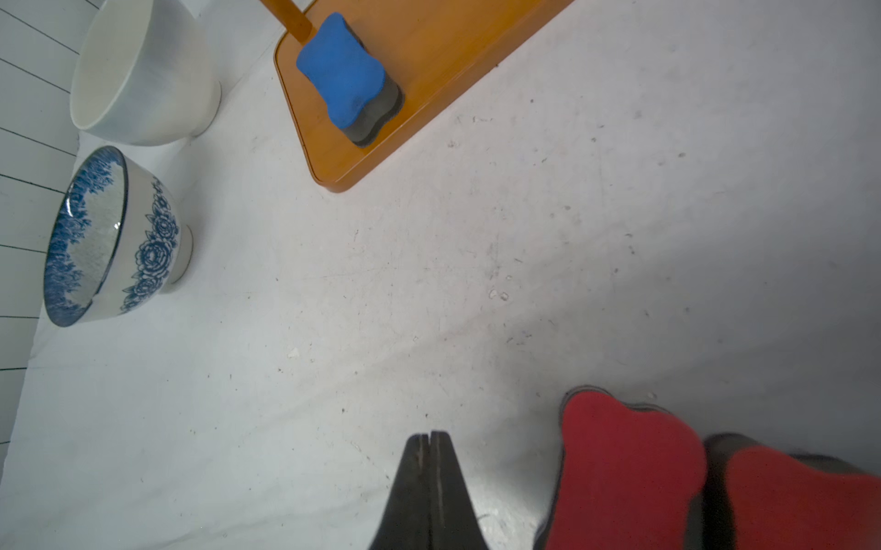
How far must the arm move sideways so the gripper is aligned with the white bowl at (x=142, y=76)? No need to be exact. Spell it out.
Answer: left: one hundred ninety-five millimetres
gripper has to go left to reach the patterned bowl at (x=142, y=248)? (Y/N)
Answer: Y
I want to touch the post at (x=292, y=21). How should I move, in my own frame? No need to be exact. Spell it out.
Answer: left: ninety-five millimetres, then up: one hundred thirty-nine millimetres, then forward: one hundred ninety-six millimetres
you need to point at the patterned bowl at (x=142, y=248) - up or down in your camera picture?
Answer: up
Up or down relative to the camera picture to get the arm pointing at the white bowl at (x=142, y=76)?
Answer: up
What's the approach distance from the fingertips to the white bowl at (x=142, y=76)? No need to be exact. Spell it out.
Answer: one hundred seventy-eight millimetres
